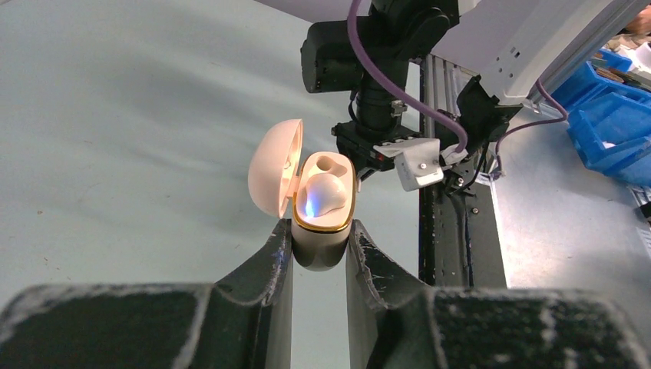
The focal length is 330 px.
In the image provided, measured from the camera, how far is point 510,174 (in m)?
0.64

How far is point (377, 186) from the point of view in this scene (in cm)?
52.0

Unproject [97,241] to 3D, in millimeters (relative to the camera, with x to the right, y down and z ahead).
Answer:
(-250, 62, 356)

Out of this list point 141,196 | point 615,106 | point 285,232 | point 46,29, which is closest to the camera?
point 285,232

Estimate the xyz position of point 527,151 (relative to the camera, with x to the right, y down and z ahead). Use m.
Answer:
(0.423, -0.071, 0.695)

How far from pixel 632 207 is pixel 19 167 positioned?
1.05 metres

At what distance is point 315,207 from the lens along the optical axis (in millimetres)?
113

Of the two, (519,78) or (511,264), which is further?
(511,264)

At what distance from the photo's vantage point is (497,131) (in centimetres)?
50.4

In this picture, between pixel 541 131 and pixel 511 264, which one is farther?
pixel 541 131

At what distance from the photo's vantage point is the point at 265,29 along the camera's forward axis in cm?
66.2

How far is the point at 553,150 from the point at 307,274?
646 mm

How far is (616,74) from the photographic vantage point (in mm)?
816

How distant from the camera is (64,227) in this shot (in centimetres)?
35.4

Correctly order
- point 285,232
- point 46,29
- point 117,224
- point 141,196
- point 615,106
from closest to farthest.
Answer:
1. point 285,232
2. point 117,224
3. point 141,196
4. point 46,29
5. point 615,106

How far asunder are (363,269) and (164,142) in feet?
1.42

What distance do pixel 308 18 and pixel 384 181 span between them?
1.557 feet

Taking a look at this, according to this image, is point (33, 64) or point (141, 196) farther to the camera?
point (33, 64)

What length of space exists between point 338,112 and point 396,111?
22.0 centimetres

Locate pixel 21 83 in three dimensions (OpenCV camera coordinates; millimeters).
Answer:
(-407, -134, 435)

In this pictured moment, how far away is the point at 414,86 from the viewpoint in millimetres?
713

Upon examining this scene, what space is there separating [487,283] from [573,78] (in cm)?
63.4

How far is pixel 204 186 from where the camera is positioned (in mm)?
431
